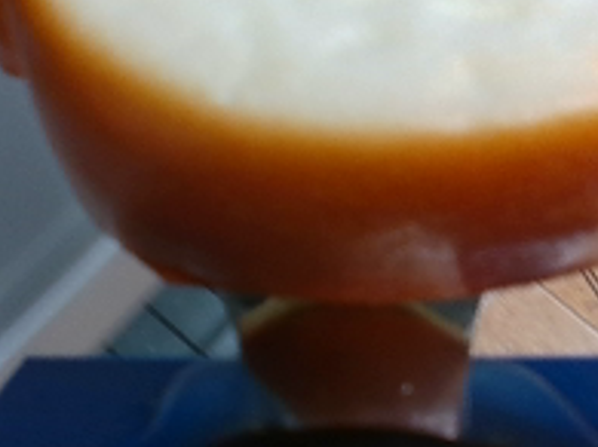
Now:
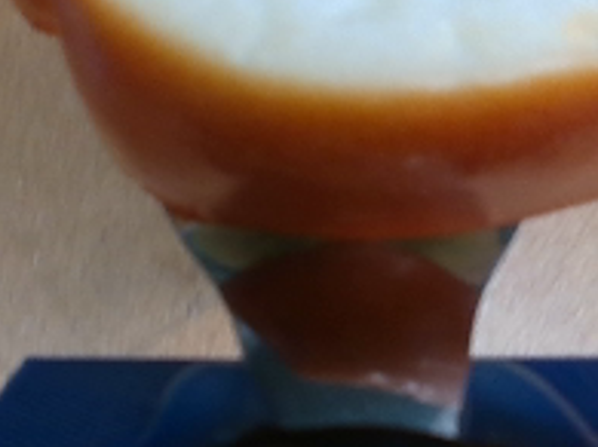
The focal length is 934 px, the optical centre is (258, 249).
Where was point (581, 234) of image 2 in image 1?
out of view
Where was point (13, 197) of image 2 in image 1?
out of view
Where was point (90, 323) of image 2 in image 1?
out of view
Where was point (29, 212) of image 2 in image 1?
out of view
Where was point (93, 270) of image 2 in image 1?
out of view
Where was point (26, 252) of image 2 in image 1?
out of view
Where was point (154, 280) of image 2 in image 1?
out of view
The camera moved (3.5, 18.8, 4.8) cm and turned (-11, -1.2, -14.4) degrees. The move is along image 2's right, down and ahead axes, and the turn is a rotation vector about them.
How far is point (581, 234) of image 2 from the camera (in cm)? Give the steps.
Same point in image 1: out of view, so can't triangulate
Depth by eye ≈ 35.0 cm
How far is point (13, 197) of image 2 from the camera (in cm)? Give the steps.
Same point in image 1: out of view, so can't triangulate
Depth by eye ≈ 35.2 cm
